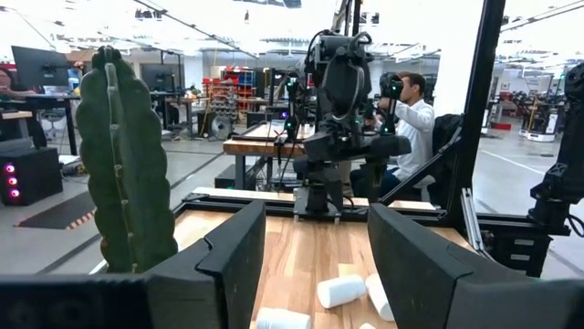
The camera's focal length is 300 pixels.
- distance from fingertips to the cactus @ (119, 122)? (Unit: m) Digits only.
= 0.216
